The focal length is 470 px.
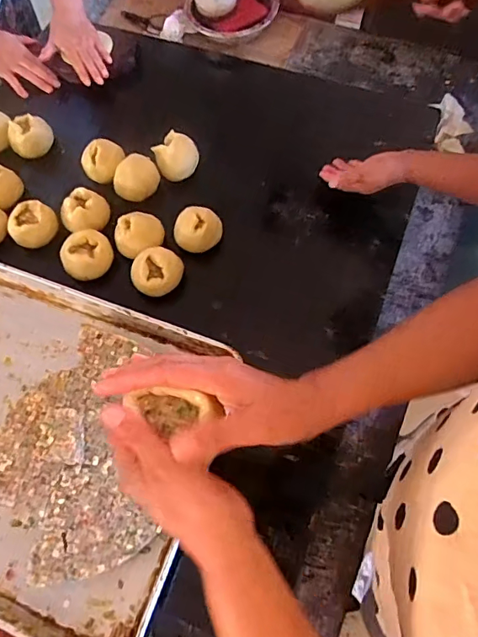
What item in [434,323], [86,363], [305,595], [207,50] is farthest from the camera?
[207,50]

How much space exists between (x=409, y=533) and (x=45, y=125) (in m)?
0.862

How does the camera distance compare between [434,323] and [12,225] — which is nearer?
[434,323]

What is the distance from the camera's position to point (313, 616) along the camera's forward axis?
58.9 cm

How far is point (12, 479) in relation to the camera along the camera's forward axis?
0.597 m

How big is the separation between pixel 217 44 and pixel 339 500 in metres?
0.870

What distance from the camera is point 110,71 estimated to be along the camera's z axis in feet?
2.988

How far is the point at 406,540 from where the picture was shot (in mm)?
332

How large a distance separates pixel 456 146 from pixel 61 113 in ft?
2.534

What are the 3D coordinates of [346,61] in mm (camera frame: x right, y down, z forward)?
(218, -521, 940)

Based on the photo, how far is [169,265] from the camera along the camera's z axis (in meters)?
0.716

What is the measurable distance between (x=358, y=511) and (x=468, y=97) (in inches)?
30.72

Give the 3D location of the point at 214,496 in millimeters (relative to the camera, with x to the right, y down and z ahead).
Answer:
(-17, 119, 320)

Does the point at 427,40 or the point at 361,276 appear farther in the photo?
the point at 427,40

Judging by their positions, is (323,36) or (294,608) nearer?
(294,608)

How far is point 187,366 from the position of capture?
1.109 feet

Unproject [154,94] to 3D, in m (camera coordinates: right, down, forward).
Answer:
(-0.199, -0.526, 1.090)

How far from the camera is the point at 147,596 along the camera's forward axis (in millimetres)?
591

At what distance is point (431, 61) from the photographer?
949 mm

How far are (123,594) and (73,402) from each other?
0.245 m

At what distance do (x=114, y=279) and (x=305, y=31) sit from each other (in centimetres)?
67.7

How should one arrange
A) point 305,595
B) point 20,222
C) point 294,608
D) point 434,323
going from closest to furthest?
1. point 294,608
2. point 434,323
3. point 305,595
4. point 20,222

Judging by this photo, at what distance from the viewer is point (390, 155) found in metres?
0.690
